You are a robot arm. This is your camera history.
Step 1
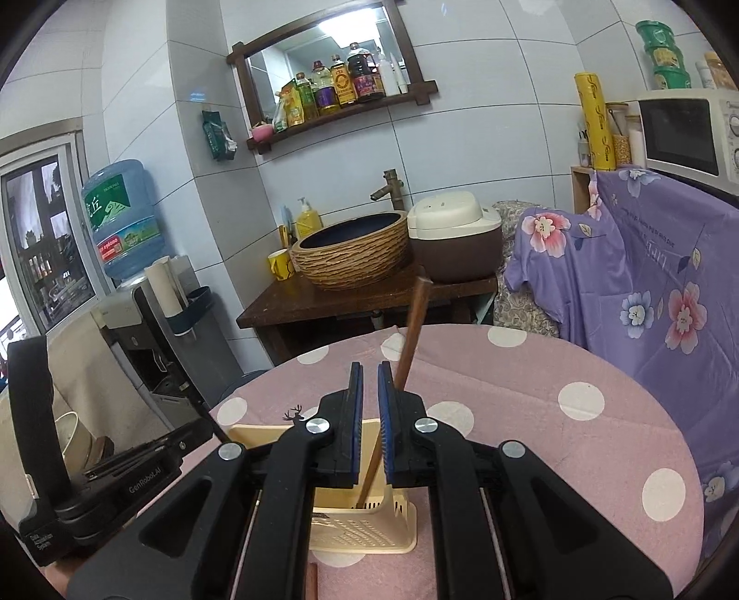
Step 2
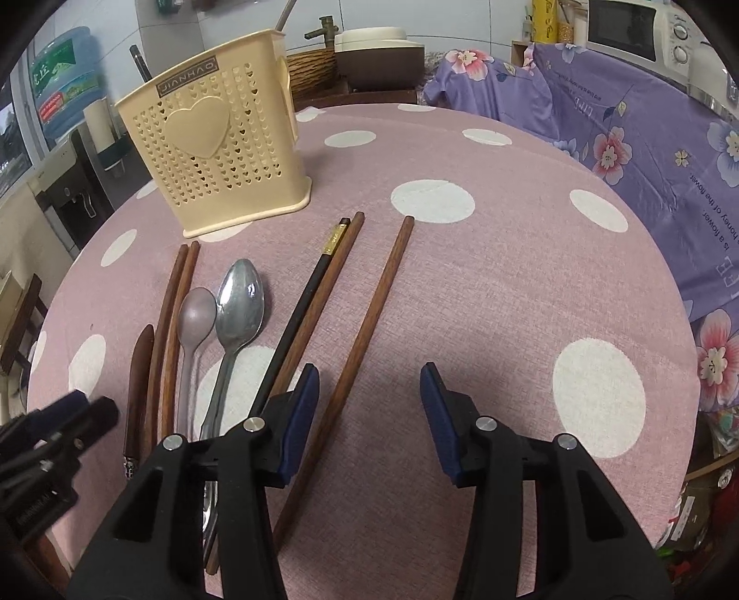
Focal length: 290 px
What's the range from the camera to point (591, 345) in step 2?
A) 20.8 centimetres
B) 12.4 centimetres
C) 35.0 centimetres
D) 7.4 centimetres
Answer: B
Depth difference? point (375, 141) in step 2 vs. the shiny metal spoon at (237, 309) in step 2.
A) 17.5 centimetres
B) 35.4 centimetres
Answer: A
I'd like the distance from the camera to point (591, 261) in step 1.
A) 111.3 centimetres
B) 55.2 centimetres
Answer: B
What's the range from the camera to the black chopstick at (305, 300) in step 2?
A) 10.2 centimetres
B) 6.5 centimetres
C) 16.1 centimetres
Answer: C
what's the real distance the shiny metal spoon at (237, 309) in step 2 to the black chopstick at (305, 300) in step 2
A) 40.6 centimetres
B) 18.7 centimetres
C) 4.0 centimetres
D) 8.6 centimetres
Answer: C
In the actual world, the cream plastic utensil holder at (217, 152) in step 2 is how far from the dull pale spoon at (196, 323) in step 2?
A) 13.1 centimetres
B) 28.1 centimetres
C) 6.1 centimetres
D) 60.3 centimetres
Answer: A
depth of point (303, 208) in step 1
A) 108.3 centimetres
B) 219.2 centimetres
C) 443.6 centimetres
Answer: A
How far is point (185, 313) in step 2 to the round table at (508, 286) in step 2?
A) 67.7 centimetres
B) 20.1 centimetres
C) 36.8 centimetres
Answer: B
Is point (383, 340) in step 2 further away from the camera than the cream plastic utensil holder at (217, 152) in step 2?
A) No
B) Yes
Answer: A
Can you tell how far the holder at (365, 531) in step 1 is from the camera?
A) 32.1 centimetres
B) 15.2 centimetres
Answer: B
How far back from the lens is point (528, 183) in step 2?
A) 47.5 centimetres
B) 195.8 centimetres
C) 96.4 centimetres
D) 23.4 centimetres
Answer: D
